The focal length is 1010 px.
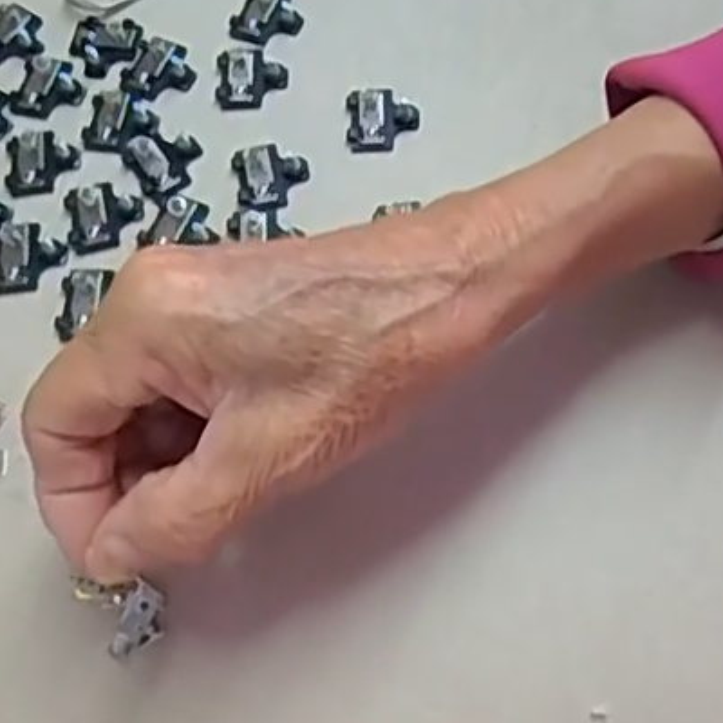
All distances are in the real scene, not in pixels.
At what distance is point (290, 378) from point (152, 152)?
0.152 meters

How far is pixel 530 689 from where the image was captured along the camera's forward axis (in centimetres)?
26.5

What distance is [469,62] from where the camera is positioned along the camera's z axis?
35.4cm

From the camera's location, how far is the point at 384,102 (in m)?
0.342

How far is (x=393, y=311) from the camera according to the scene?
22.0 centimetres

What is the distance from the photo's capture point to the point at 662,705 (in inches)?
10.31

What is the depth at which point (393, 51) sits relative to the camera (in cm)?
35.9

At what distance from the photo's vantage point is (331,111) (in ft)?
1.134

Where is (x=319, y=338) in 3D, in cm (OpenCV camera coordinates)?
(-0.9, -0.5, 21.8)

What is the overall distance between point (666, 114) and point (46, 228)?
20.0 centimetres

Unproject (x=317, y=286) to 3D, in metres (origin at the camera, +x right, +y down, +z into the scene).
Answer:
(-0.009, -0.017, 0.219)

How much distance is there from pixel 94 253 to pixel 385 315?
14.5cm

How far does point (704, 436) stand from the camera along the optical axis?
29.2cm

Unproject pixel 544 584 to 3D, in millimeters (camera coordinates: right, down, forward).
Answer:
(50, 59, 273)

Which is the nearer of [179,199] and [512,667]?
[512,667]

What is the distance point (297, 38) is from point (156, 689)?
22.1cm

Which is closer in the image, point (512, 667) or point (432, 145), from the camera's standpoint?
point (512, 667)

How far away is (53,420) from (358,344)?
0.070 meters

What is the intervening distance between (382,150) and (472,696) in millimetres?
175

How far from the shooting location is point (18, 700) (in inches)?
10.98
